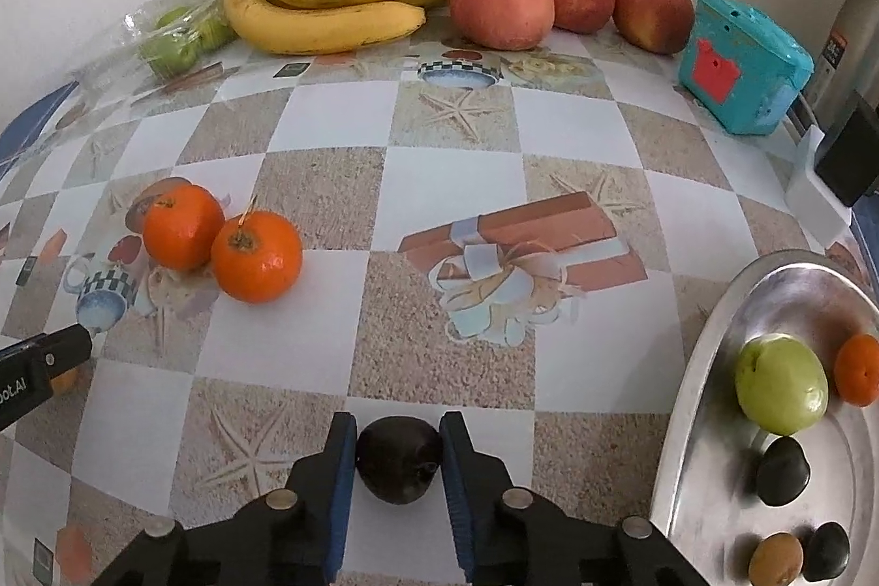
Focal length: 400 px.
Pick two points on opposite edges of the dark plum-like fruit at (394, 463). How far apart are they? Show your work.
Real size ≈ 2.8 cm
Opposite edges: (379, 499), (414, 416)
Size in pixels = √((414 - 379)² + (499 - 416)²) = 90 px
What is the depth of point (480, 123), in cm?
18.8
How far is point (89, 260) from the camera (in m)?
0.190
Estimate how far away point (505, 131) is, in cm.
18.5
